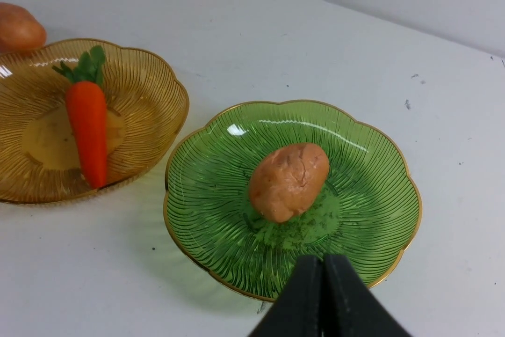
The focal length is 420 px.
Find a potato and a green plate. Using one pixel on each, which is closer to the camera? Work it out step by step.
Potato: at (290, 174), depth ≈ 39.4 cm
Green plate: at (360, 221), depth ≈ 44.3 cm
Depths: 39.4 < 44.3
Closer: potato
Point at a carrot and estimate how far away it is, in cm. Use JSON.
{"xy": [84, 97], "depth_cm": 45.8}
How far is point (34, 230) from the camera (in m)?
0.397
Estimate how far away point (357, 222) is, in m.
0.443
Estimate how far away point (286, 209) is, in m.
0.395
